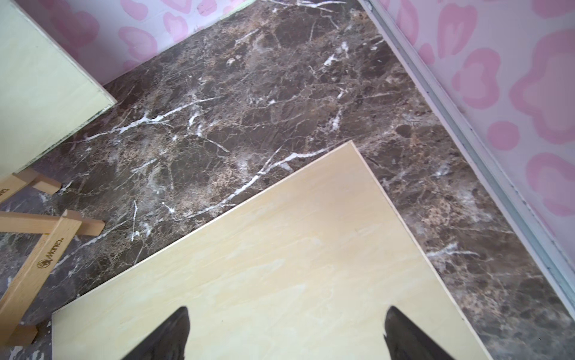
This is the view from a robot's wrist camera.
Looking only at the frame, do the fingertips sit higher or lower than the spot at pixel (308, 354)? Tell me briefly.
In the frame, the fingertips appear higher than the spot at pixel (308, 354).
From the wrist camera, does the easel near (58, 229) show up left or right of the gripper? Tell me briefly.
For the easel near (58, 229), it's left.
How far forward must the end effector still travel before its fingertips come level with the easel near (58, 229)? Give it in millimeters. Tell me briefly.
128 millimetres more.
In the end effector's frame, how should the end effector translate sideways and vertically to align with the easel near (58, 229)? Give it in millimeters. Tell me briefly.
It's 277 millimetres to the left and 70 millimetres down.
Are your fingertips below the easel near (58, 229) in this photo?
Yes.
